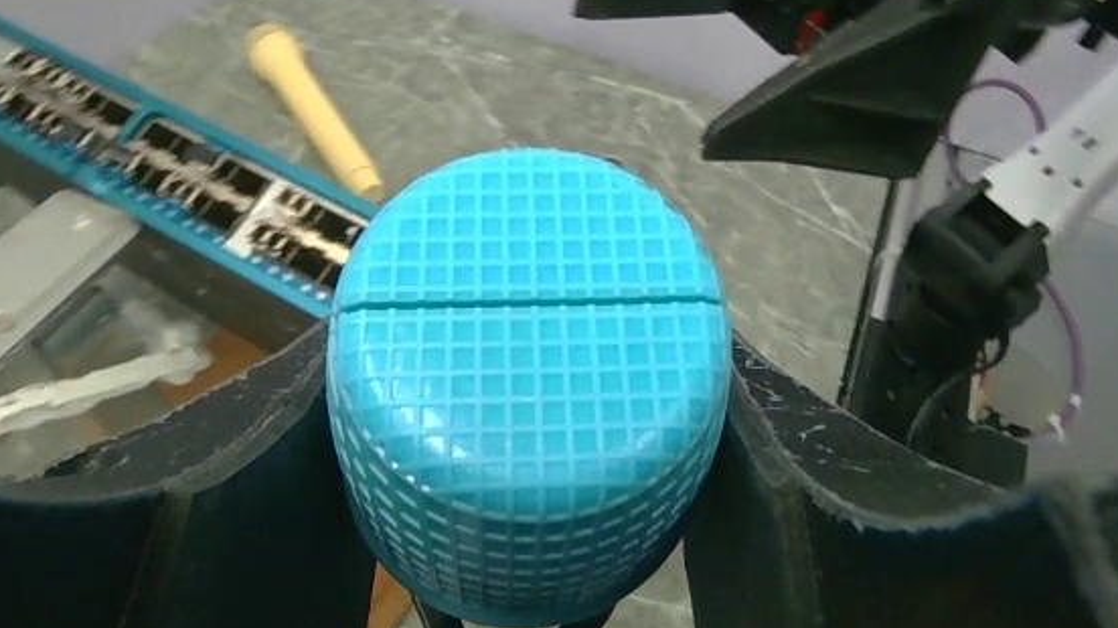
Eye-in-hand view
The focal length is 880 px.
Q1. Grasp planning: width of the blue microphone @ (527, 321)?
A. 4.0 centimeters B. 2.3 centimeters
A1. A. 4.0 centimeters

Q2. the depth at the blue microphone @ (527, 321)?
A. 8.8 centimeters B. 4.9 centimeters C. 16.1 centimeters D. 29.2 centimeters
A2. A. 8.8 centimeters

